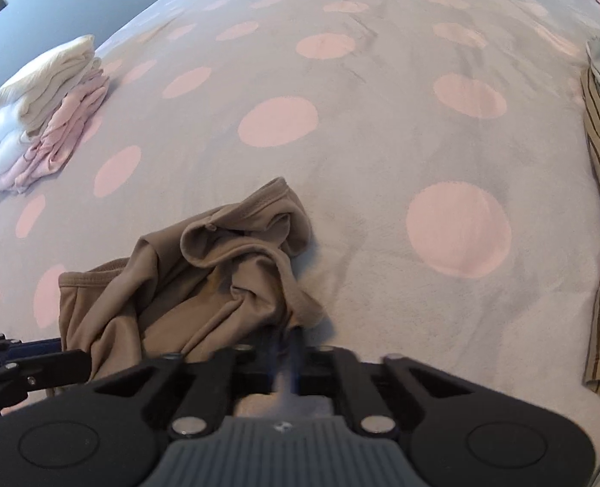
Is the spot at pixel [319, 408] nearer the camera than the spot at pixel [414, 15] is?
[A] Yes
[B] No

[A] Yes

Which is the closer of the two, the spot at pixel [408, 109] or the spot at pixel [187, 293]?
[A] the spot at pixel [408, 109]
[B] the spot at pixel [187, 293]

[B] the spot at pixel [187, 293]

For this image, is the spot at pixel [316, 369] less than 0.05 meters away from the camera?
[A] Yes
[B] No

[B] No

dist the spot at pixel [319, 408] to the spot at pixel [331, 169]?
[A] 0.161 meters
[B] 0.775 meters
[C] 0.354 meters
[D] 1.699 meters

[A] 0.161 meters

whether the spot at pixel [331, 169] is farther from the viewer than the spot at pixel [116, 170]
[A] Yes
[B] No

[B] No

